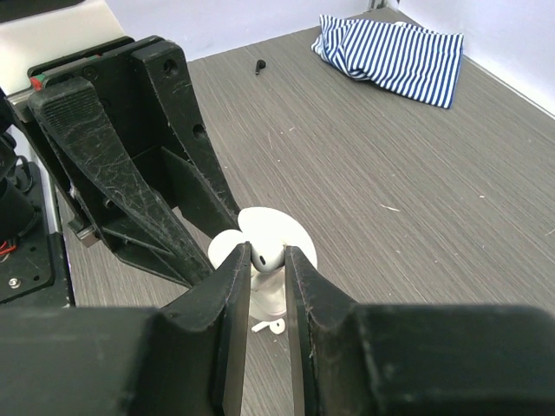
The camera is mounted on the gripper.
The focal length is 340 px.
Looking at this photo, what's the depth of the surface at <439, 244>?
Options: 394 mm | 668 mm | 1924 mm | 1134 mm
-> 394 mm
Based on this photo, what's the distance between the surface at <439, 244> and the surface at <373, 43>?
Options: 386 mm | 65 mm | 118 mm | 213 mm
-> 386 mm
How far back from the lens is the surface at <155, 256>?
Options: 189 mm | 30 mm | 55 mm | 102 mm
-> 189 mm
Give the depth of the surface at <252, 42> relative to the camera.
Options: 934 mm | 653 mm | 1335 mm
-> 653 mm
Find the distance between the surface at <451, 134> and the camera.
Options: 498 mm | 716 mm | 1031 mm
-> 498 mm
